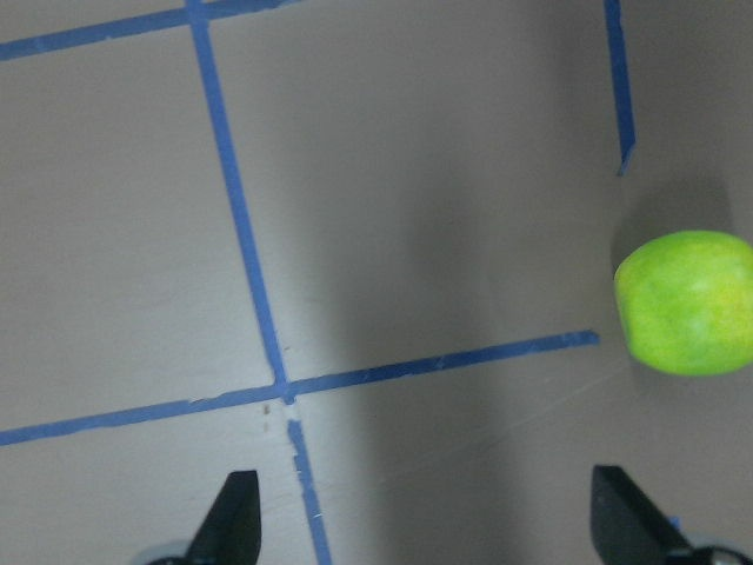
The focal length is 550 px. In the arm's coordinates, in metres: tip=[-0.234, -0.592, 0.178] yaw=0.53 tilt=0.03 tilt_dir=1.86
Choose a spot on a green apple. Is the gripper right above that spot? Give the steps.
Green apple: at (684, 287)
Where the gripper would land: (399, 346)
Error right in the picture ≈ 0.151 m
Error up in the picture ≈ 0.042 m
Picture right, in the arm's axes = (cos(yaw), sin(yaw)) = (cos(0.53), sin(0.53)) = (0.863, 0.506)
Picture up, in the arm's axes = (-sin(yaw), cos(yaw)) = (-0.506, 0.863)
Move = error right · picture right + error up · picture up = 0.151 · (0.863, 0.506) + 0.042 · (-0.506, 0.863) = (0.109, 0.113) m
New position = tip + move = (-0.234, -0.592) + (0.109, 0.113) = (-0.125, -0.479) m
Distance to move = √(0.109² + 0.113²) = 0.157 m
Lined up (within 0.02 m)? 0.157 ≥ 0.02, so no
